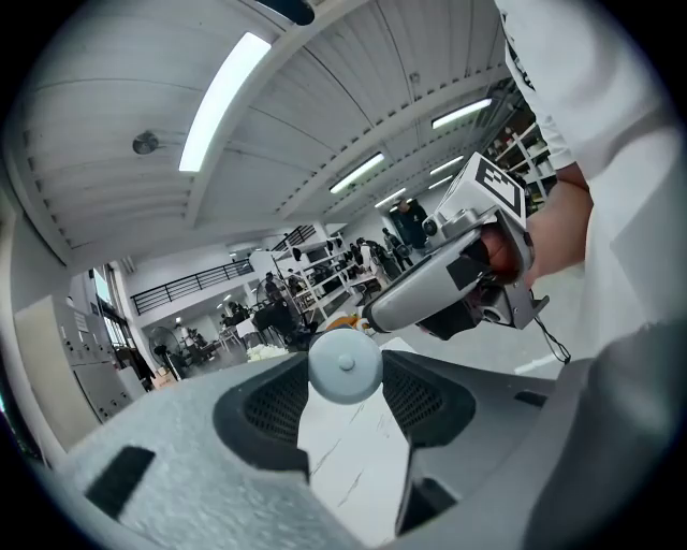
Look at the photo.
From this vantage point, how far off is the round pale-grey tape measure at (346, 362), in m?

0.09 m

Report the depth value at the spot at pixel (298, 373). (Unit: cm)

8 cm

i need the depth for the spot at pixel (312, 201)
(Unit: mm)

3810 mm

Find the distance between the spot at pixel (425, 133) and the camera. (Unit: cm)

266 cm

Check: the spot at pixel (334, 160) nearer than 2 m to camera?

No

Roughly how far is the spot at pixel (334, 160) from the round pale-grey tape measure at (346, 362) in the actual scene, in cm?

319 cm

